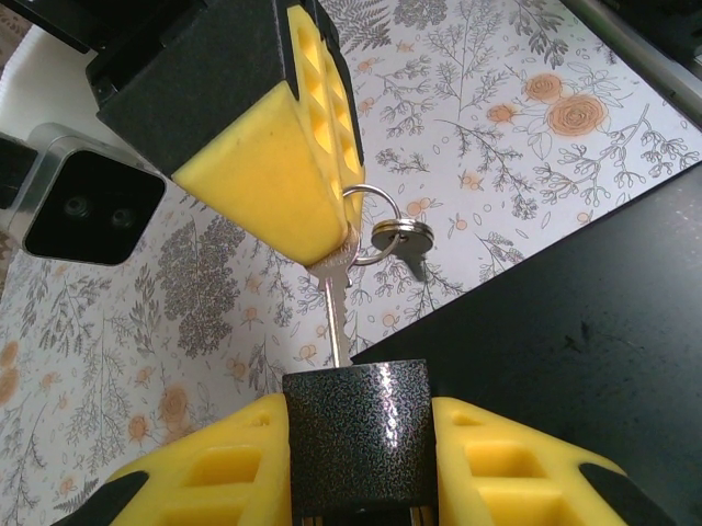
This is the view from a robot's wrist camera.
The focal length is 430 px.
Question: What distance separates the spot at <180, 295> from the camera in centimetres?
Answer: The spot at <180, 295> sits about 40.6 cm away.

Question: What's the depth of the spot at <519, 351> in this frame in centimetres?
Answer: Depth: 10.4 cm.

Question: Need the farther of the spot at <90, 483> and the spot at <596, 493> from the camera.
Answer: That would be the spot at <90, 483>.

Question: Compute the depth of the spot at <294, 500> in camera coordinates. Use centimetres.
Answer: 8.0 cm.

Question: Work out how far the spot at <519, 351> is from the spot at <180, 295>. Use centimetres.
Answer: Close to 36.6 cm.

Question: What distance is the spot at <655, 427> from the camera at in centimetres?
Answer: 8.8 cm or so.

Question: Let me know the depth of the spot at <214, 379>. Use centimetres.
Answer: 34.9 cm.

